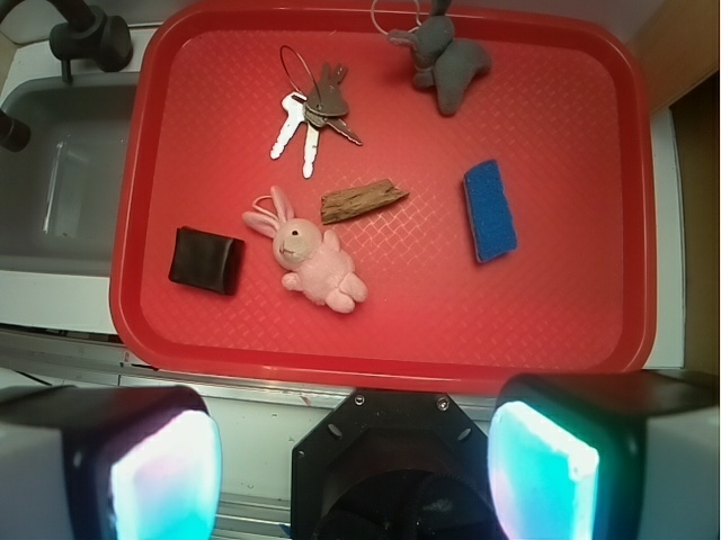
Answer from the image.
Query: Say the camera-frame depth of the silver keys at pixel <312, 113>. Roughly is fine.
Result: 29 centimeters
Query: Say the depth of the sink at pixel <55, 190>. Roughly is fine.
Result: 31 centimeters
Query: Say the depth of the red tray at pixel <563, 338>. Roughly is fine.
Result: 28 centimeters
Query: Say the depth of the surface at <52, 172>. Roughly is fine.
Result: 31 centimeters
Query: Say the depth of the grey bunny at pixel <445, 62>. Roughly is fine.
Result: 27 centimeters
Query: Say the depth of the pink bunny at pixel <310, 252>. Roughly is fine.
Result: 26 centimeters
